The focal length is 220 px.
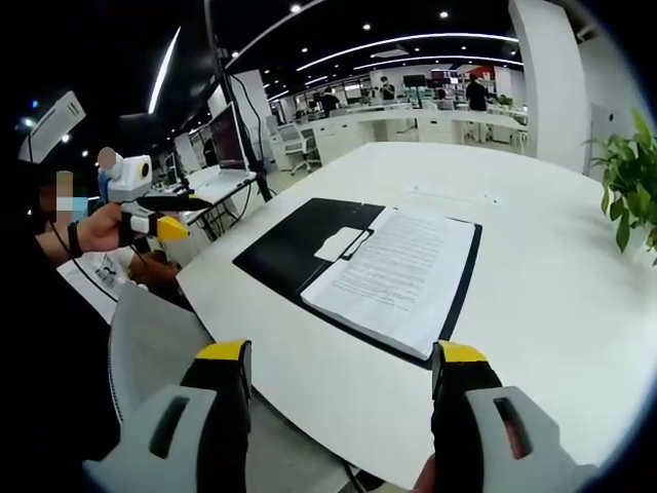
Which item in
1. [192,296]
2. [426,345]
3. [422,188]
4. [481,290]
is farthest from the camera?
[422,188]

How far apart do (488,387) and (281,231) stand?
0.54 m

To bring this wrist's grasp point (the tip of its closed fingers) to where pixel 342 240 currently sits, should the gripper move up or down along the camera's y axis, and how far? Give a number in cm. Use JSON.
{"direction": "up", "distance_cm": 8.3}

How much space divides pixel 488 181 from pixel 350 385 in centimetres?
66.1

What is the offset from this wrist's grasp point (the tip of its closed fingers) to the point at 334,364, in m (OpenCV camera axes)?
(-0.007, 0.083, 0.127)

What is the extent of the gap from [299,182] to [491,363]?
834 mm

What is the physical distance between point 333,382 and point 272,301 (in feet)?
0.61

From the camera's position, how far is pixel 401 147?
94.9 centimetres

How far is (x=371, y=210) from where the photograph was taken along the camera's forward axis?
1.732ft

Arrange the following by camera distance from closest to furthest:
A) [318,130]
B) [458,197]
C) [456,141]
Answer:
[458,197], [456,141], [318,130]

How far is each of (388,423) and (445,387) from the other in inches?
5.41

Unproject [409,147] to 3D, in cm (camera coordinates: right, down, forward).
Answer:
(35.2, -50.5, 93.1)

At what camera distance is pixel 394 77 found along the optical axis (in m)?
4.32

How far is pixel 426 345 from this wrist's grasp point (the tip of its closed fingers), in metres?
0.15

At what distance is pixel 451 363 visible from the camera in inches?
4.32

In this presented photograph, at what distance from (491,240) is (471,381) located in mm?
353

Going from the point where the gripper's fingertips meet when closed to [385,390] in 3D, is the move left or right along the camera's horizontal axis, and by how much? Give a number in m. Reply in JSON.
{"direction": "right", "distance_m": 0.052}

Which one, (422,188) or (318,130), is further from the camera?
(318,130)

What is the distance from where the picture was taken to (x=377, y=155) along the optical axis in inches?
35.62

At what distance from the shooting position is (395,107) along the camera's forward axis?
13.708ft

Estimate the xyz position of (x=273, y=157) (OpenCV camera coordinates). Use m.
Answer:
(-1.208, -1.788, 3.761)

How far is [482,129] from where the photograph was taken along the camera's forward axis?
3125mm

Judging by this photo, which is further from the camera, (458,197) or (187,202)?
(458,197)

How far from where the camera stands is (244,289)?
40.7 cm

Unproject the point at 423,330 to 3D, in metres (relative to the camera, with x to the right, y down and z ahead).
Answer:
(0.108, 0.099, 0.244)

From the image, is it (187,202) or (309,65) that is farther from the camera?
(309,65)

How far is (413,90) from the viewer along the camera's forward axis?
170.30 inches
